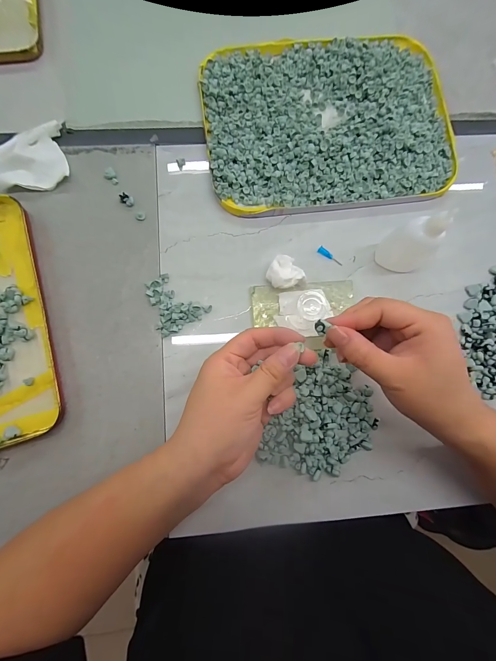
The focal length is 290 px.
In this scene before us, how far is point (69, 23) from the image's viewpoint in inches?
13.47

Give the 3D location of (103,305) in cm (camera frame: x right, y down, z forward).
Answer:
(-14.4, -2.5, 29.1)

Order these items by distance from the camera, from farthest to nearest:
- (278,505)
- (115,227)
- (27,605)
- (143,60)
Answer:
(143,60) > (115,227) > (278,505) > (27,605)

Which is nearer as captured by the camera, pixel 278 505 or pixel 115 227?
pixel 278 505

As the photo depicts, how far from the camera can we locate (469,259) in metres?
0.326

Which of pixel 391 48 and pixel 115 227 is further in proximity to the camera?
pixel 391 48

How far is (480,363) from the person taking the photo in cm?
29.2

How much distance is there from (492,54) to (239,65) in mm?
325

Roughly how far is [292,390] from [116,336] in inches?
7.08

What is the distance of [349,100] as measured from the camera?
0.335 m

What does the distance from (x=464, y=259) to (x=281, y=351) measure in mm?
260

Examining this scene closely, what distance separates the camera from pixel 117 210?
0.307 metres

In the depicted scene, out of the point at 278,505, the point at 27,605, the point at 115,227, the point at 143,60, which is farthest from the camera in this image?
the point at 143,60

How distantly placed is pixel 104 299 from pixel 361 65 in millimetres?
382

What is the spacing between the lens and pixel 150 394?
0.283 m

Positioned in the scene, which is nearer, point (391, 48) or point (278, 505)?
point (278, 505)

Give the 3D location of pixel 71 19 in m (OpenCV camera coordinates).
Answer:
(-0.208, -0.366, 0.344)

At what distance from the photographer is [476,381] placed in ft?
0.966

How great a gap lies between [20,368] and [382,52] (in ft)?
1.690

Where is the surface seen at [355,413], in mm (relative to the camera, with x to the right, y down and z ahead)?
(103, 79, 277)

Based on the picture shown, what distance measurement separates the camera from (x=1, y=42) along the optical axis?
1.070 ft

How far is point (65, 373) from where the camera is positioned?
0.283 m

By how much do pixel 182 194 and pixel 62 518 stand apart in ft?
1.014
